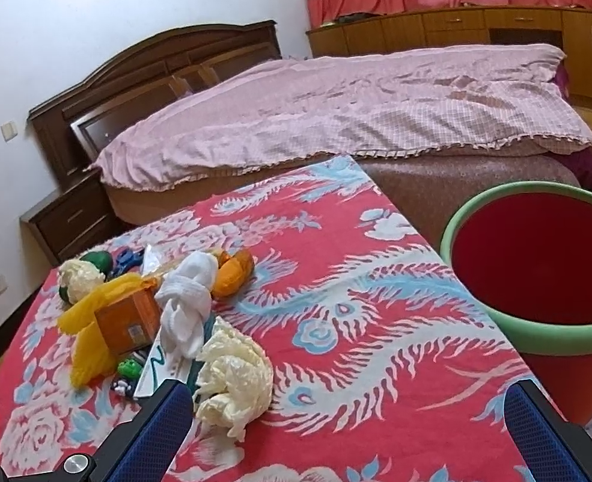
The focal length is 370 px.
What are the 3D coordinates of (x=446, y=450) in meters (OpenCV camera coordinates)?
(0.076, 0.109, 0.160)

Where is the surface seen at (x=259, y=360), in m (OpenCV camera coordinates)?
(-0.025, 0.077, 0.234)

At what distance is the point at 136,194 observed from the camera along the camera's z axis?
1484mm

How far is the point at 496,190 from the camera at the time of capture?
0.38 m

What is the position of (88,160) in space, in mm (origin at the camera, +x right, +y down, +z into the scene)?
(-1147, -453, 1785)

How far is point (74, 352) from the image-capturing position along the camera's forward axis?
0.35 m

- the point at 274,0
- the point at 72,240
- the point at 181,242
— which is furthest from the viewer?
the point at 274,0

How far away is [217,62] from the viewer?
242.7cm

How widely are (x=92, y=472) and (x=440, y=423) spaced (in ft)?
0.57

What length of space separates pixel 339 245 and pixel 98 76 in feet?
7.09

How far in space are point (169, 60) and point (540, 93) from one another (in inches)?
88.34

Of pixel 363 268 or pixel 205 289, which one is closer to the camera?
pixel 205 289

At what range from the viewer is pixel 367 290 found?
11.37 inches

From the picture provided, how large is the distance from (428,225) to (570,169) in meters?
0.33

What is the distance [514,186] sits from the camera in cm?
37.3

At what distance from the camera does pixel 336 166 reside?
0.54 metres

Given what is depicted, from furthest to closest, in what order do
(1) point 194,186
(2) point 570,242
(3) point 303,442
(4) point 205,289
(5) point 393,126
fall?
(1) point 194,186 > (5) point 393,126 > (2) point 570,242 > (4) point 205,289 > (3) point 303,442

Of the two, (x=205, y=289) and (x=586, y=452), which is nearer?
(x=586, y=452)

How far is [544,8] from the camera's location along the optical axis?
1.89 meters

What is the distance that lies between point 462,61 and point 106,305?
164.7cm

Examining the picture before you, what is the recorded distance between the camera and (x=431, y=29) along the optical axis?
2.55m

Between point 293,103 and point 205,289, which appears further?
point 293,103

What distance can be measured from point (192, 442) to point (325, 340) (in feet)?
0.39
